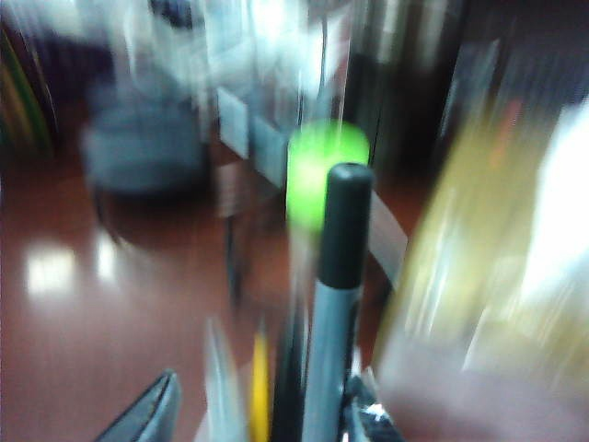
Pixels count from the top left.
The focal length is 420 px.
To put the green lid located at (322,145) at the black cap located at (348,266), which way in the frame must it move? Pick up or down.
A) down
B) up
A)
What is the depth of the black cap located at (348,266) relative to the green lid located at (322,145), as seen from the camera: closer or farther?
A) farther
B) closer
B)
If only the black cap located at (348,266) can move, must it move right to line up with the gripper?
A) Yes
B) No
B)
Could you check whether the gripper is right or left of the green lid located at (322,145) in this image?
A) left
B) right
A)
